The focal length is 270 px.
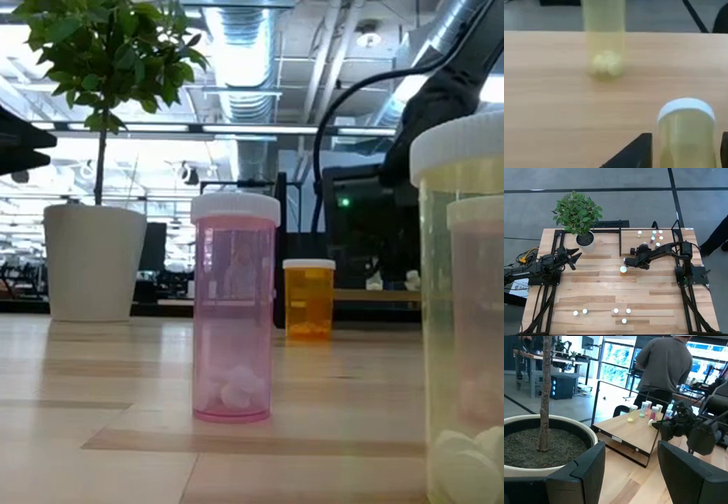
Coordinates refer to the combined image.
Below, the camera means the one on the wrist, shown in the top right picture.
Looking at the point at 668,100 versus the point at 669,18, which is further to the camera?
the point at 669,18

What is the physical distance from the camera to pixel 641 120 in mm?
149

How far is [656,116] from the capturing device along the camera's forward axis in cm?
15.1

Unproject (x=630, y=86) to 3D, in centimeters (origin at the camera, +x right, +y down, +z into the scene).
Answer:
(1.0, 0.2, 17.1)

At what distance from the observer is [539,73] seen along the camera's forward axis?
18.1cm

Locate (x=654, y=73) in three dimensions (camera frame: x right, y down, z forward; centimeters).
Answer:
(2.6, -0.7, 18.1)

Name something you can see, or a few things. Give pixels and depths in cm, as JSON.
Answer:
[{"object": "small white-capped bottle", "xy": [686, 165], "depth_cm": 9.1}, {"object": "light-wood shelf", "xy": [504, 105], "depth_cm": 16.0}]

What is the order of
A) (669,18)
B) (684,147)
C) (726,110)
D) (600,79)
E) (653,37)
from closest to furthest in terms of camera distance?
1. (684,147)
2. (726,110)
3. (600,79)
4. (653,37)
5. (669,18)

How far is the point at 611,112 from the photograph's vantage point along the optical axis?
0.506ft

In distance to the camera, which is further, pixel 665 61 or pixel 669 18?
pixel 669 18

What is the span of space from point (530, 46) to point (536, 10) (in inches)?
91.70

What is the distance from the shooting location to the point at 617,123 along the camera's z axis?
0.147 metres

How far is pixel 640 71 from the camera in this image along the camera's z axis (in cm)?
18.3

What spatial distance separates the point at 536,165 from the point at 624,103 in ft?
0.191

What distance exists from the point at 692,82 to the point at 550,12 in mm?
2328

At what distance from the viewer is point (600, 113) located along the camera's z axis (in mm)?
154

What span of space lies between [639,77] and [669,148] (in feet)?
0.289

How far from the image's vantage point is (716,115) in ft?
0.488
